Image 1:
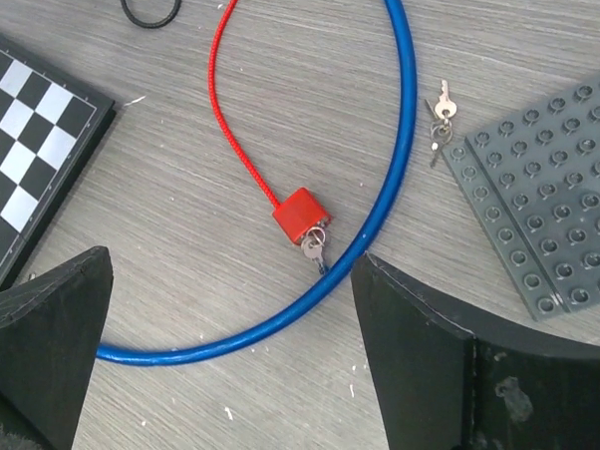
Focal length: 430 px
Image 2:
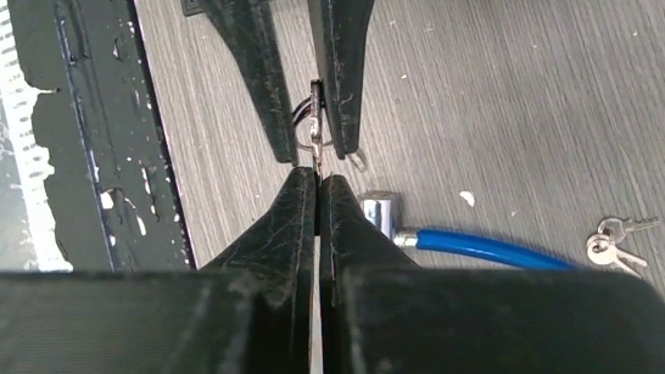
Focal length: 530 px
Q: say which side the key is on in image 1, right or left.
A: Right.
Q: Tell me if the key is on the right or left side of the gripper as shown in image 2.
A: Right.
